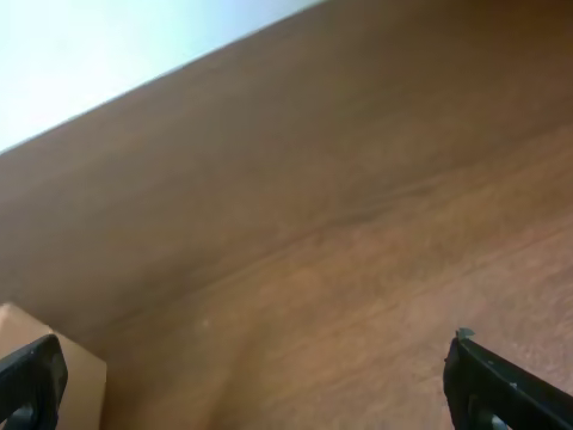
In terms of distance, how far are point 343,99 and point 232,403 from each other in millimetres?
322

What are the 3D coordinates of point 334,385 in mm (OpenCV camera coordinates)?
(29, 103, 237)

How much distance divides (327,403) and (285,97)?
0.34 m

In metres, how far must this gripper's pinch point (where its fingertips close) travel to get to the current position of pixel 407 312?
0.18

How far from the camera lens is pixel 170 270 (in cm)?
32.7

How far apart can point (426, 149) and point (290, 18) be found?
1.239 feet

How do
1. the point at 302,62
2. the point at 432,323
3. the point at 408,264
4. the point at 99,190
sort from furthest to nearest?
the point at 302,62 → the point at 99,190 → the point at 408,264 → the point at 432,323

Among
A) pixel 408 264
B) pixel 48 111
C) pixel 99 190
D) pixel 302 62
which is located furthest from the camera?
pixel 48 111

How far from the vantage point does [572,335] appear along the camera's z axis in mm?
228

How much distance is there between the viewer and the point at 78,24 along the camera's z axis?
19.73 inches

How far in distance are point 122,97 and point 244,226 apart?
0.38 meters

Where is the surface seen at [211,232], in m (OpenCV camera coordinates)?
(-0.068, 0.016, 0.345)

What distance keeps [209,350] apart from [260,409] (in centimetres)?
5.6

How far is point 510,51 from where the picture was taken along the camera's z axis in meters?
0.41

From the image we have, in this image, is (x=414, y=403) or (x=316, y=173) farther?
(x=316, y=173)

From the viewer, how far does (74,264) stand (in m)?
0.36

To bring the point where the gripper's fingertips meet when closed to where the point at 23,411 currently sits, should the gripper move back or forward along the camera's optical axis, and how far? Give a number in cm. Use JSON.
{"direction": "back", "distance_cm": 1.8}

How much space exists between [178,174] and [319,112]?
0.17 m

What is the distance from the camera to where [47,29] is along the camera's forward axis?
490 millimetres

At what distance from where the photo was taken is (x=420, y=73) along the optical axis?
0.42 m

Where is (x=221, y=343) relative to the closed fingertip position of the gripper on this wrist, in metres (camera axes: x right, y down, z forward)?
(-0.039, 0.056, 0.177)

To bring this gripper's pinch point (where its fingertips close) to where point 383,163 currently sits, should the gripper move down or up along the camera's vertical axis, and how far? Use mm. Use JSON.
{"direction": "up", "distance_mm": 80}

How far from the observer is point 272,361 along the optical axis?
0.26m

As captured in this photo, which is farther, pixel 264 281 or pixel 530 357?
pixel 264 281

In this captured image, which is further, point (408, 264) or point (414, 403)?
point (408, 264)

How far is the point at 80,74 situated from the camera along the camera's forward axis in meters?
0.54

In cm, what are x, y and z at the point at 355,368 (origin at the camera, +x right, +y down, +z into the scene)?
(4.1, 9.4, 24.1)
